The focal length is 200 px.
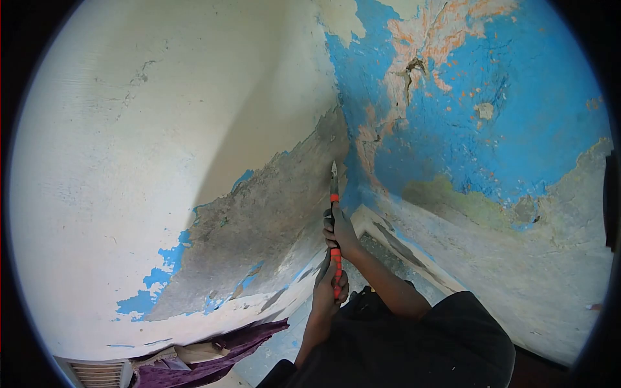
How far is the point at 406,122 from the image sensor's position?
0.28m

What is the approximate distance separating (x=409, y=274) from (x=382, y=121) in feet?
5.86

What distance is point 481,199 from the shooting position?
0.850 ft

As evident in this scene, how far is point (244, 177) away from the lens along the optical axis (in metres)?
0.29

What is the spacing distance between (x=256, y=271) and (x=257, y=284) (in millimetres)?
103

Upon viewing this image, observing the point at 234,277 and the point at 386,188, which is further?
the point at 386,188

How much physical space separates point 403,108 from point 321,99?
140 mm

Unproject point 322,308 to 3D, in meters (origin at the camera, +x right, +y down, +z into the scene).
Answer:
(0.016, 0.222, 0.370)

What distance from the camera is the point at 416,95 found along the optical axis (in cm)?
20.9

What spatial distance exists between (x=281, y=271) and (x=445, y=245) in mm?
601

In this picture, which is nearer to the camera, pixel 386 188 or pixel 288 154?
pixel 288 154

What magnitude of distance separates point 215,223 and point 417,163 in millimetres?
384

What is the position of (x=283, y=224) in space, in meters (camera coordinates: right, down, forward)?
(-0.079, 0.057, 0.495)

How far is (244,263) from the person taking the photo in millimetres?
457

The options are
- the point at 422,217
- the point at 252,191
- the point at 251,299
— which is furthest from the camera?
the point at 251,299

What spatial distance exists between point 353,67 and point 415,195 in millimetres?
358

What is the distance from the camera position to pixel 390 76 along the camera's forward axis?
0.708ft

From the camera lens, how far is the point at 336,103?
351 millimetres

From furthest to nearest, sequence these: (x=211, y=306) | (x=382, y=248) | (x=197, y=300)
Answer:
(x=382, y=248), (x=211, y=306), (x=197, y=300)

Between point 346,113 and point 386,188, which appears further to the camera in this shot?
point 386,188

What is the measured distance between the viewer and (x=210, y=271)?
36.1 centimetres

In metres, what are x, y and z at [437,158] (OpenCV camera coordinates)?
(0.206, -0.073, 0.285)

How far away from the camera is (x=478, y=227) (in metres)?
0.33
